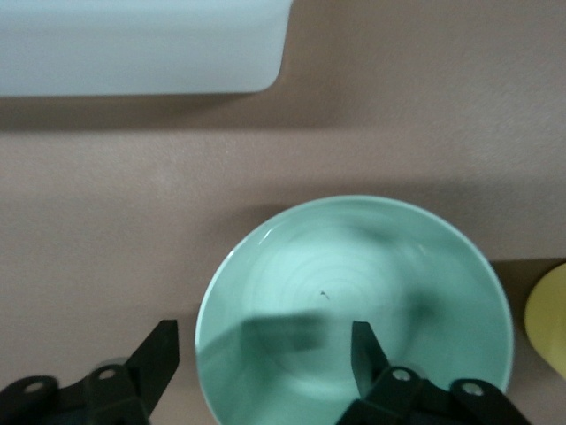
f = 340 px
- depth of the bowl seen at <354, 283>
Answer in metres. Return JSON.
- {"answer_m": 0.171}
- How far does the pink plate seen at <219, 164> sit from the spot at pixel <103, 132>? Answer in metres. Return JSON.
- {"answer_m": null}
